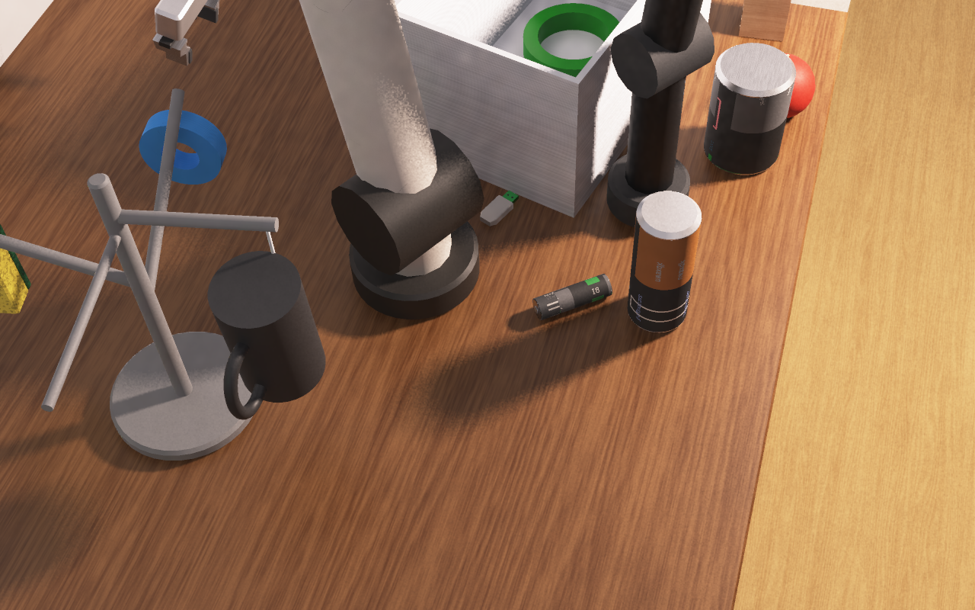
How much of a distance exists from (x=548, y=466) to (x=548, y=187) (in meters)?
0.288

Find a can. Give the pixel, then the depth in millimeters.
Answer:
(663, 260), 1002 millimeters

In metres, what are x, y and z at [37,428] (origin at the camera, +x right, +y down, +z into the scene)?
(-0.384, 0.106, 1.045)

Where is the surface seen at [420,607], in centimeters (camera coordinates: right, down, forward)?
(-5.1, 23.1, 93.5)

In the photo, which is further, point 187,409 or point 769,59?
point 769,59

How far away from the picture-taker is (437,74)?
3.699ft

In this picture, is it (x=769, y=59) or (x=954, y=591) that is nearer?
(x=769, y=59)

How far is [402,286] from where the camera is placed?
1083 millimetres

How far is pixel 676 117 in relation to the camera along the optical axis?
42.17 inches

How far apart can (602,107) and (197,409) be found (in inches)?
17.66

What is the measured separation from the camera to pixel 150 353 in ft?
3.520

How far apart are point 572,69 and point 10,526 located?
69.0cm

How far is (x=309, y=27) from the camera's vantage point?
93.1cm

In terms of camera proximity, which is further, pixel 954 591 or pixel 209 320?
pixel 954 591

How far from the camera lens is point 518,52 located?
1.315 m

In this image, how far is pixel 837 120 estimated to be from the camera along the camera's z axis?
2210 mm

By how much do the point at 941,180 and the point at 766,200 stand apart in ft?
3.522

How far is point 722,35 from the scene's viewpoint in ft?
4.351
